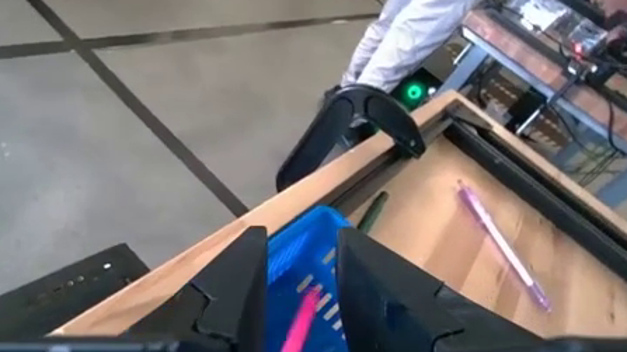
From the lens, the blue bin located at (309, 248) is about 25.3 cm away.
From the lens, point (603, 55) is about 139.2 cm away.
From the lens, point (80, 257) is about 111.0 cm away.
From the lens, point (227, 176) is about 161.0 cm away.
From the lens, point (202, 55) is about 213.3 cm away.
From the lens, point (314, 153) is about 45.9 cm away.
